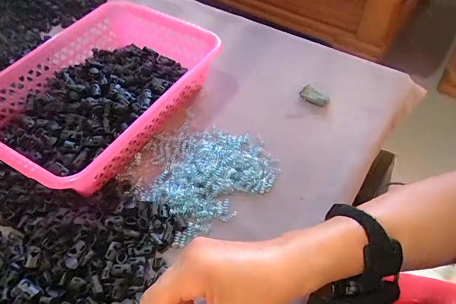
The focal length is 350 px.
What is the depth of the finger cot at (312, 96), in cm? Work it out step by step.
Edges: (301, 88), (327, 105)
Actual span ≈ 4.6 cm
Span in pixels = sqrt((327 - 301)^2 + (105 - 88)^2) = 31 px
Depth = focal length * actual span / span in pixels = 350 * 4.6 / 31 = 51.9 cm
